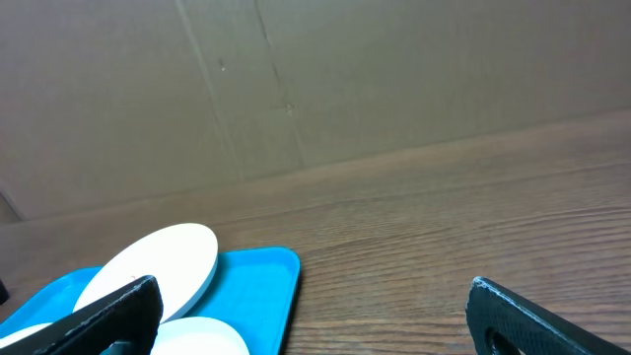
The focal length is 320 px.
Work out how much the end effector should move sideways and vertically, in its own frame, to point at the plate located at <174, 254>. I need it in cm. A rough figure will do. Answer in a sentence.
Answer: In the end effector's frame, pointing the fingers straight at the plate located at <174, 254> calls for a shift of 20 centimetres left and 22 centimetres down.
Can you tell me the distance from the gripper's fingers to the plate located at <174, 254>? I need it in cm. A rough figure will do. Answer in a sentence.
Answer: From the end effector fingertips to the plate located at <174, 254> it is 42 centimetres.
